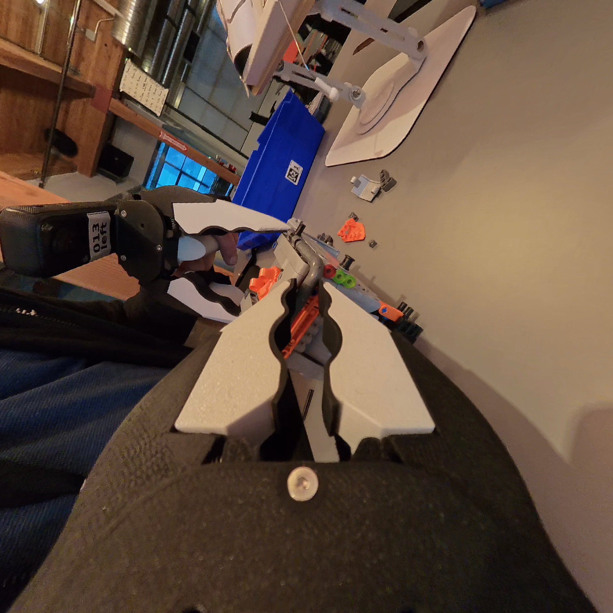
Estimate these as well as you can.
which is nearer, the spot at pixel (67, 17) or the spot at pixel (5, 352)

the spot at pixel (5, 352)

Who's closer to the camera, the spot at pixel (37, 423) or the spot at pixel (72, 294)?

the spot at pixel (37, 423)

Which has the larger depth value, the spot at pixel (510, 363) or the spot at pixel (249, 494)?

the spot at pixel (510, 363)

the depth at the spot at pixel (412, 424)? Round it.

6 cm

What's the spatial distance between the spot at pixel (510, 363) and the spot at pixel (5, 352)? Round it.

44 cm

